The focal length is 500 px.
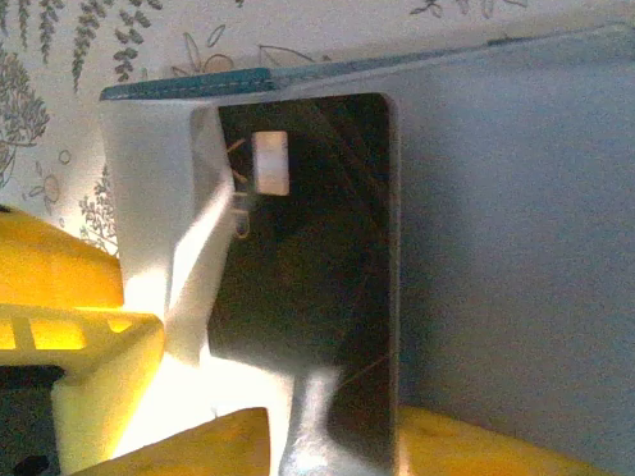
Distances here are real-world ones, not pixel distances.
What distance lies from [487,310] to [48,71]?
0.491 feet

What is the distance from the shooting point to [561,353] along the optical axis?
80 mm

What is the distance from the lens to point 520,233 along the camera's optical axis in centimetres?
8.2

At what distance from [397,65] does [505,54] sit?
2.0 cm

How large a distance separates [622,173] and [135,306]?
11.6 centimetres

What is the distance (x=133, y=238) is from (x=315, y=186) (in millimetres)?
65

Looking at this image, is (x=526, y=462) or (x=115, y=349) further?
(x=115, y=349)

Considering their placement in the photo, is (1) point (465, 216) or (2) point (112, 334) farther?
(2) point (112, 334)

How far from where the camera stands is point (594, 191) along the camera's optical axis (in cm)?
7.6

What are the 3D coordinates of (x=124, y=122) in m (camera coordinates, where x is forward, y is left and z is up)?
(0.125, 0.048, 0.029)

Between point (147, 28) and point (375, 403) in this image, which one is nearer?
point (375, 403)

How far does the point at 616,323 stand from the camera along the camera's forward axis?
75mm

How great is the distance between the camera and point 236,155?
98mm

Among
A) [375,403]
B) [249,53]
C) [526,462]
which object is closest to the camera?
[526,462]

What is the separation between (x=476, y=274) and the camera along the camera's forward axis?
0.281 feet

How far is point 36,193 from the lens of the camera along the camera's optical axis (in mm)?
170

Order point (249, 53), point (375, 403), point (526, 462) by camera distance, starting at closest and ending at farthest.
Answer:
point (526, 462) < point (375, 403) < point (249, 53)

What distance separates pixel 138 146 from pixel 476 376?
9.3cm

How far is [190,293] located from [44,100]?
92mm

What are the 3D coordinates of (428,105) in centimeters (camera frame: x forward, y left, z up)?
(8.8, -2.0, 2.3)

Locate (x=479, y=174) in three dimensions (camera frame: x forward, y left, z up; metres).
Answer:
(0.084, -0.027, 0.011)

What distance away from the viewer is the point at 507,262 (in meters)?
0.08

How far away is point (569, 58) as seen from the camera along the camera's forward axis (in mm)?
77
